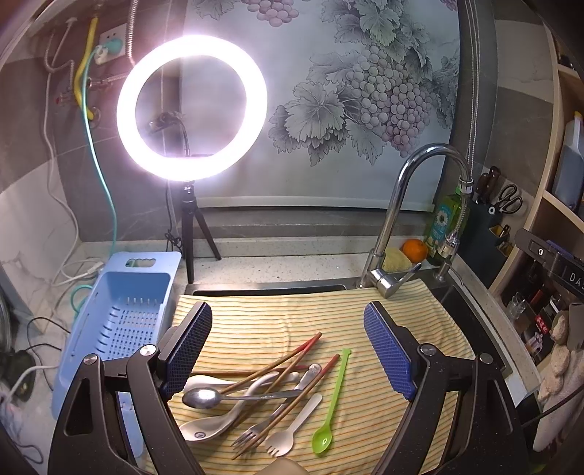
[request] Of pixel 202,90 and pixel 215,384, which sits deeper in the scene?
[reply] pixel 202,90
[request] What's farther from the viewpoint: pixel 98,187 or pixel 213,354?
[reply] pixel 98,187
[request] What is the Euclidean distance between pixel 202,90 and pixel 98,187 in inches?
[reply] 13.4
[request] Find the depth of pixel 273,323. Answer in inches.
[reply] 14.1
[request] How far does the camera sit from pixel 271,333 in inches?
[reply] 13.4
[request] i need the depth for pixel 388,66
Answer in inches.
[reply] 14.9
